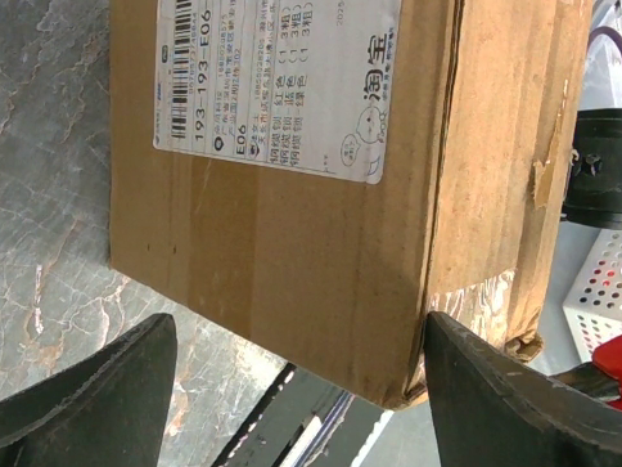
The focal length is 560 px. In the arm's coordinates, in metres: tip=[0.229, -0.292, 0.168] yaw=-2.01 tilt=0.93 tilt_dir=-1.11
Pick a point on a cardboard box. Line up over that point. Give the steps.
Cardboard box: pixel (315, 259)
Where the gripper would land: (82, 239)
Error right in the picture ≈ 0.011 m
Error up in the picture ≈ 0.014 m (measured parallel to the ground, though from here the point appears below the landing spot)
Picture right, in the arm's axes = (cos(yaw), sin(yaw)) = (cos(-2.01), sin(-2.01)) = (-0.425, -0.905)
Picture up, in the arm's axes = (-sin(yaw), cos(yaw)) = (0.905, -0.425)
Move = error right × picture right + error up × picture up = 0.011 × (-0.425, -0.905) + 0.014 × (0.905, -0.425) = (0.008, -0.016) m
Goal = tip + move = (0.229, -0.292) + (0.008, -0.016) = (0.237, -0.308) m
Distance to move = √(0.008² + (-0.016)²) = 0.018 m
Lined up already (within 0.02 m)? 0.018 < 0.02, so yes
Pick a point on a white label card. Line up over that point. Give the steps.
White label card: pixel (276, 8)
Where the gripper would land: (82, 239)
Error right in the picture ≈ 0.014 m
Error up in the picture ≈ 0.084 m
Picture right, in the arm's axes = (cos(yaw), sin(yaw)) = (cos(-2.01), sin(-2.01)) = (-0.425, -0.905)
Picture up, in the arm's axes = (-sin(yaw), cos(yaw)) = (0.905, -0.425)
Move = error right × picture right + error up × picture up = 0.014 × (-0.425, -0.905) + 0.084 × (0.905, -0.425) = (0.070, -0.048) m
Goal = tip + move = (0.229, -0.292) + (0.070, -0.048) = (0.299, -0.340) m
Distance to move = √(0.070² + (-0.048)²) = 0.085 m
Lined up already (within 0.02 m)? 0.085 ≥ 0.02, so no
